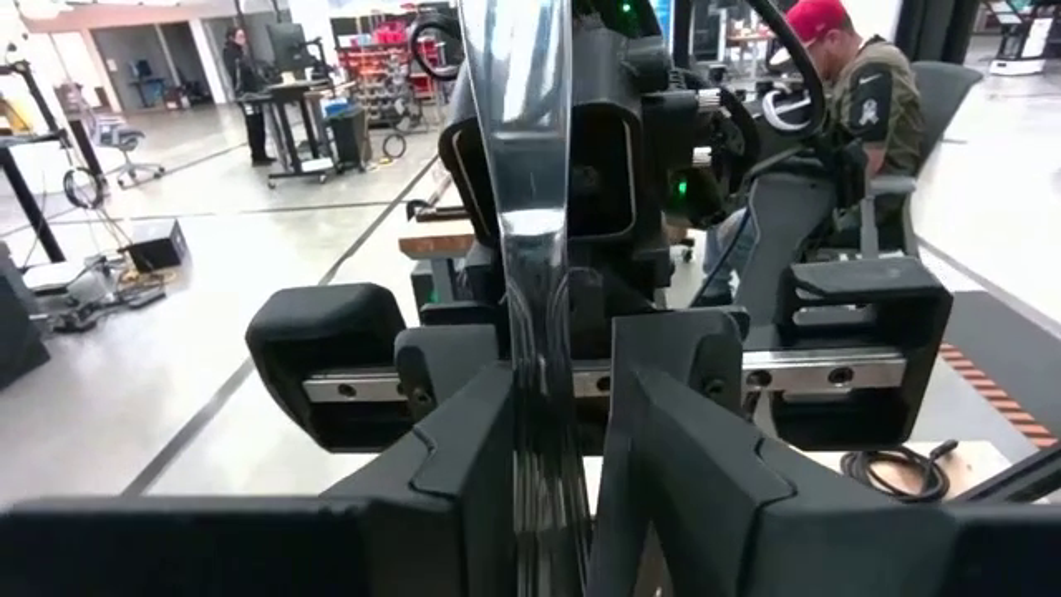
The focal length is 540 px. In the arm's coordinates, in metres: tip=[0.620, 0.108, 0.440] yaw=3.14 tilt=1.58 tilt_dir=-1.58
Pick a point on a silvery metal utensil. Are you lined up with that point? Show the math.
Silvery metal utensil: pixel (531, 299)
Where the gripper would land if it went straight down: (583, 397)
Gap right in the image: about -0.009 m
Gap up in the image: about 0.003 m
Image right, in the arm's axes = (cos(yaw), sin(yaw)) = (cos(3.14), sin(3.14)) = (-1.000, 0.002)
Image up, in the arm's axes = (-sin(yaw), cos(yaw)) = (-0.002, -1.000)
Move = gap right * image right + gap up * image up = -0.009 * (-1.000, 0.002) + 0.003 * (-0.002, -1.000) = (0.009, -0.003) m
Goal = tip + move = (0.620, 0.108) + (0.009, -0.003) = (0.629, 0.105) m
Length of the move = sqrt(0.009^2 + (-0.003)^2) = 0.009 m
Lined up (within 0.02 m)? 0.009 < 0.02, so yes
